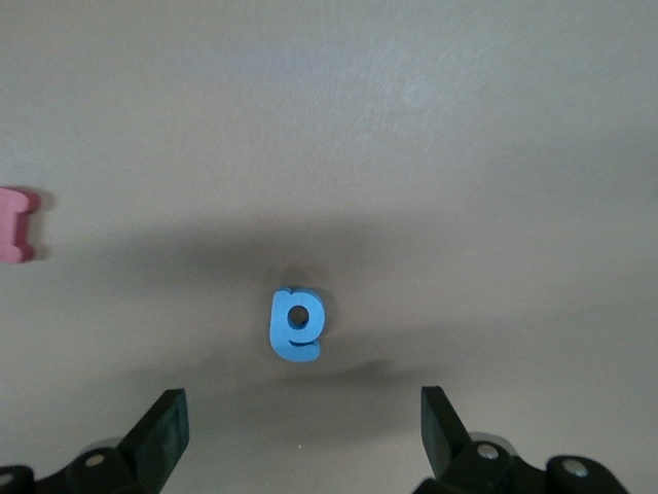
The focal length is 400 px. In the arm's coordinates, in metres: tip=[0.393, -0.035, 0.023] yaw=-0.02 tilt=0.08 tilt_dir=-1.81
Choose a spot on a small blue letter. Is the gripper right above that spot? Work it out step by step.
Small blue letter: at (295, 344)
Where the gripper would land: (309, 360)
Gap right in the picture ≈ -0.006 m
Gap up in the picture ≈ 0.012 m
Picture right, in the arm's axes = (cos(yaw), sin(yaw)) = (cos(-0.02), sin(-0.02)) = (1.000, -0.020)
Picture up, in the arm's axes = (-sin(yaw), cos(yaw)) = (0.020, 1.000)
Move = gap right × picture right + gap up × picture up = -0.006 × (1.000, -0.020) + 0.012 × (0.020, 1.000) = (-0.006, 0.012) m
Target = tip + move = (0.393, -0.035) + (-0.006, 0.012) = (0.387, -0.023) m
Distance to move = √((-0.006)² + 0.012²) = 0.013 m
Lined up (within 0.02 m)? 0.013 < 0.02, so yes
